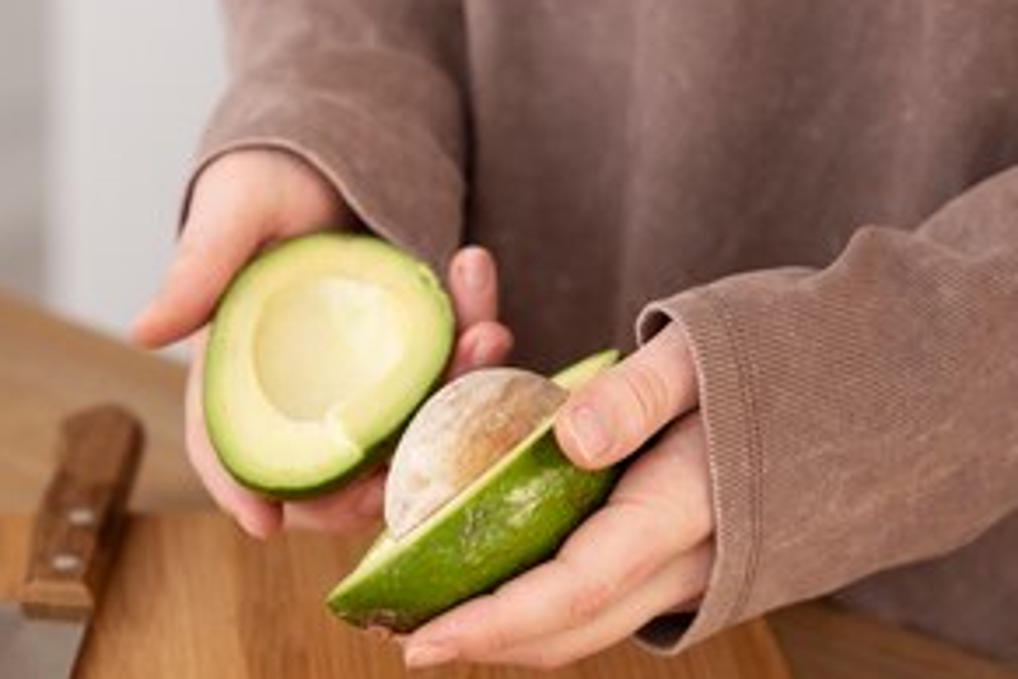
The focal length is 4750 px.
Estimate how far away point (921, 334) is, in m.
1.375
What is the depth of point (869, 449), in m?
1.365
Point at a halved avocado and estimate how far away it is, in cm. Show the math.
Location: (481, 530)
Edge pixels: (355, 624), (617, 358)
Size in the image = sqrt((617 - 355)**2 + (624 - 358)**2) = 373 px
Physical size ~ 10.4 cm
Depth = focal length * physical size / size in the image = 4750 * 10.4 / 373 = 132.4 cm
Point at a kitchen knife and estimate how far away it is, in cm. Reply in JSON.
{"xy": [19, 663], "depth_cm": 145.1}
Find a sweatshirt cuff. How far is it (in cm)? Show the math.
Location: (725, 467)
Edge pixels: (715, 292), (718, 631)
Size in the image = sqrt((718 - 715)**2 + (631 - 292)**2) = 339 px
Physical size ~ 9.6 cm
Depth = focal length * physical size / size in the image = 4750 * 9.6 / 339 = 134.5 cm
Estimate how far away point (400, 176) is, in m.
1.511
